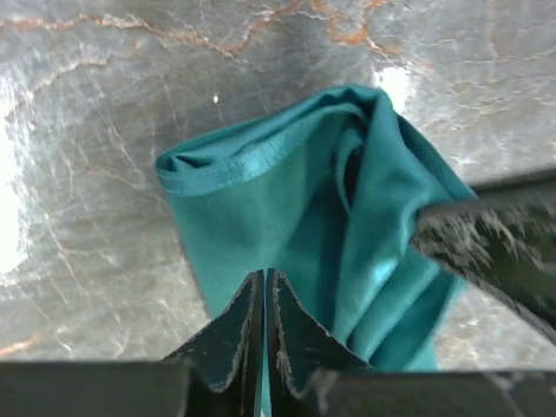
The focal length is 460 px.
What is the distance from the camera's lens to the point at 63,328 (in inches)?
6.82

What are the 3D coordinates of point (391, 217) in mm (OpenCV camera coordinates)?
(31, 3, 128)

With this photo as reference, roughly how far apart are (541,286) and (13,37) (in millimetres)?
163

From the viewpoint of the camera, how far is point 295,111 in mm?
169

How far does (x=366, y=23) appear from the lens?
179 mm

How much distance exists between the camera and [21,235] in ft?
0.517

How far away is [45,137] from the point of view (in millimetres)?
151

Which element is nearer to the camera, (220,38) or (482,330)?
(220,38)

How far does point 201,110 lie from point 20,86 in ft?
0.190

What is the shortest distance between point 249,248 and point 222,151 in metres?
0.036

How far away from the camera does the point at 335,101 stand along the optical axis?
0.165 meters

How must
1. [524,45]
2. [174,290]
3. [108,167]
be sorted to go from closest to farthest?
1. [108,167]
2. [174,290]
3. [524,45]

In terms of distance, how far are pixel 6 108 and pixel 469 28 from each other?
17.9 centimetres

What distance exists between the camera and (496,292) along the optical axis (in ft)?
0.395

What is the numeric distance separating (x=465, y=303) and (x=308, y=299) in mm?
112

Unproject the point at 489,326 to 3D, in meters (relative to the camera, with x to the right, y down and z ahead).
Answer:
(0.121, 0.067, 0.262)

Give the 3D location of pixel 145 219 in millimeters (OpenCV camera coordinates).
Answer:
(-49, 4, 172)

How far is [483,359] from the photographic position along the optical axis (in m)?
0.271

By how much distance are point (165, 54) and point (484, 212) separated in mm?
111

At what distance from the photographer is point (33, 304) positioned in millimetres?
166

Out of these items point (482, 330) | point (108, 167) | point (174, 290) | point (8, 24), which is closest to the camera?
point (8, 24)

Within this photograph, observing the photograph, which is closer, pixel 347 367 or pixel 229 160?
pixel 347 367

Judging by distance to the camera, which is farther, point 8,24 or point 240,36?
point 240,36
